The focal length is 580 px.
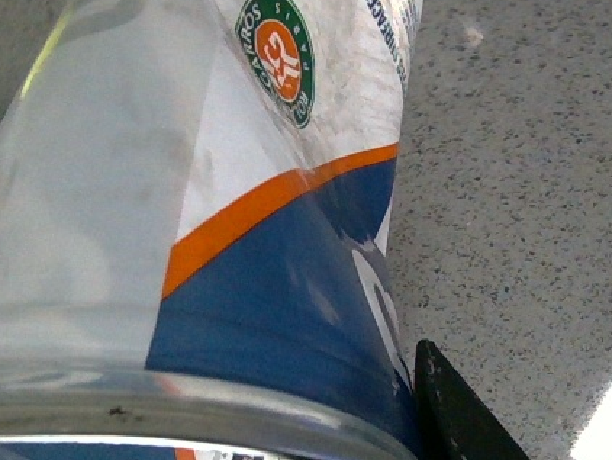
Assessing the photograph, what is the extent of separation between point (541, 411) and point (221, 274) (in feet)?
1.00

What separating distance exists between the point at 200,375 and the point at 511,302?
10.40 inches

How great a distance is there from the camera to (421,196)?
29.1 cm

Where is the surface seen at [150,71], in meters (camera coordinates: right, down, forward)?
(-0.021, -0.021, 0.080)

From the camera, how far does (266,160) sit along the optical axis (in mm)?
80

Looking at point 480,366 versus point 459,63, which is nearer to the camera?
point 459,63

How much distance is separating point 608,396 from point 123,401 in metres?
0.31

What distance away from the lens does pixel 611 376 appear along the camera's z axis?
297 mm

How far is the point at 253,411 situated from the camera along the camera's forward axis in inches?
2.49

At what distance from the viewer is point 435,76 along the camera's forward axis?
0.880 feet

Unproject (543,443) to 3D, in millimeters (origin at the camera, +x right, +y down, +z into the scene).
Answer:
(138, 124, 325)

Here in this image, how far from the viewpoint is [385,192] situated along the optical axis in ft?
0.46

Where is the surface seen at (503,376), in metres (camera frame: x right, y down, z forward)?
(0.111, 0.082, 0.316)

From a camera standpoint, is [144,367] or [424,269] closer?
[144,367]

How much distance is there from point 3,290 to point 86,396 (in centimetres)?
1.8

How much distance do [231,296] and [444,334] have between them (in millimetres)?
269

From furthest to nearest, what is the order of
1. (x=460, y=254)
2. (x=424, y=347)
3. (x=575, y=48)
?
(x=460, y=254), (x=575, y=48), (x=424, y=347)

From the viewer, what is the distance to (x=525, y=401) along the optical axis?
318mm

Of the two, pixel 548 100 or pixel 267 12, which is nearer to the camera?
pixel 267 12

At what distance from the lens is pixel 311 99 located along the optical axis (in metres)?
0.12

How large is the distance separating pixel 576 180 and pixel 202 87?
9.18 inches

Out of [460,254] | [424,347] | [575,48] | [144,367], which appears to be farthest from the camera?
[460,254]

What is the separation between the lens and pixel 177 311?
0.215 ft
